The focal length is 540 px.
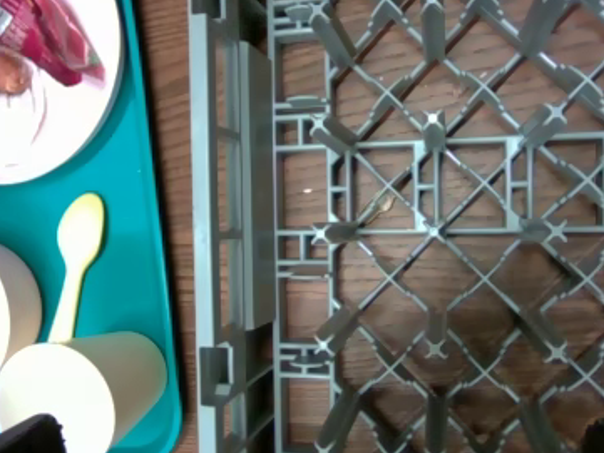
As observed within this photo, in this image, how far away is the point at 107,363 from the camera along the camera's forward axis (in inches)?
12.12

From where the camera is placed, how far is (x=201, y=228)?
0.862 ft

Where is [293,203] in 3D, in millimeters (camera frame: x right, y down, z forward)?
(-5, -15, 348)

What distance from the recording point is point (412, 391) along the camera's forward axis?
1.090 feet

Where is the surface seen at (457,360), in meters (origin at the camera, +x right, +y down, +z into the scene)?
(0.095, 0.081, 0.324)

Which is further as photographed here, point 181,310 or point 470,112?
point 181,310

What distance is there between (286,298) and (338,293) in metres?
0.03

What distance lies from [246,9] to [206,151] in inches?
4.34

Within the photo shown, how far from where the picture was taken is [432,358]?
0.33 metres

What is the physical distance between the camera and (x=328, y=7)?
9.97 inches

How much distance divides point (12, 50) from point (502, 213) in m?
0.34

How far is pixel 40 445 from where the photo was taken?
0.09 m

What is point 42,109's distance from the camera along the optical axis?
0.40 m

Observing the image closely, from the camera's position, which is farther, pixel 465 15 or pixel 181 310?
pixel 181 310

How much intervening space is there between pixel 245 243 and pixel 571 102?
198 millimetres

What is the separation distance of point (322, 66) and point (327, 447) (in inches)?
8.77

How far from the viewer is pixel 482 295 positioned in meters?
0.32

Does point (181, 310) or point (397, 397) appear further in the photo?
point (181, 310)

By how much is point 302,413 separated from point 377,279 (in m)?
0.10

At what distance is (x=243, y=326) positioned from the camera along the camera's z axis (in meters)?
0.30

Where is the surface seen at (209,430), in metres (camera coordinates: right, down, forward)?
(-0.044, 0.099, 0.262)
